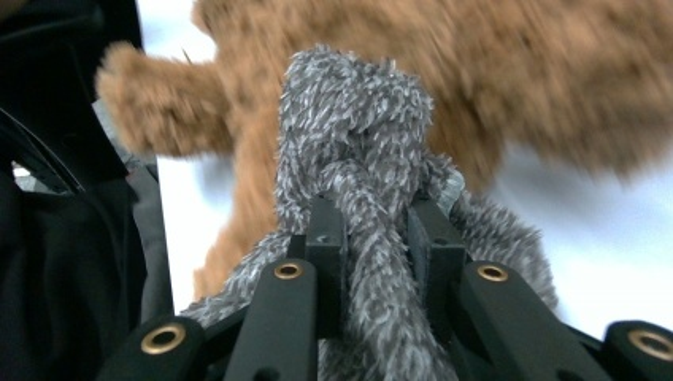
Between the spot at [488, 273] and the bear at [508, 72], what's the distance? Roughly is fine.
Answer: 10 centimeters
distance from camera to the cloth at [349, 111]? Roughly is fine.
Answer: 10 centimeters
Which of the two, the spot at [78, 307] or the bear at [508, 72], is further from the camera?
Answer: the spot at [78, 307]
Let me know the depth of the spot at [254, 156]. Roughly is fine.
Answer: 15 centimeters
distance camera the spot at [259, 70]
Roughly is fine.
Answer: 17 centimeters
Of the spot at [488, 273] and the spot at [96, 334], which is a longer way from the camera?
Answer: the spot at [96, 334]
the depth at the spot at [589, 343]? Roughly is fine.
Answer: 6 centimeters
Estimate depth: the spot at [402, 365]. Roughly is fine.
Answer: 6 centimeters
